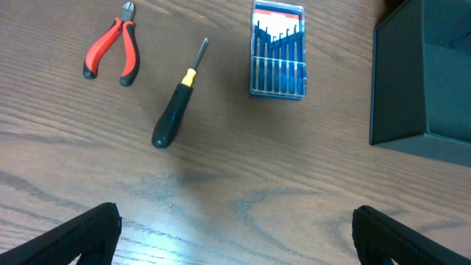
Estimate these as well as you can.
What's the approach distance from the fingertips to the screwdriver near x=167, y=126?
About 0.165 m along the axis.
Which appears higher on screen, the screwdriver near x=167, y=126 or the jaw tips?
In the photo, the screwdriver near x=167, y=126 appears higher than the jaw tips.
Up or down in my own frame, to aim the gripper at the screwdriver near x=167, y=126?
Shift down.
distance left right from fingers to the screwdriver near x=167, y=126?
Just about 0.076 m left.
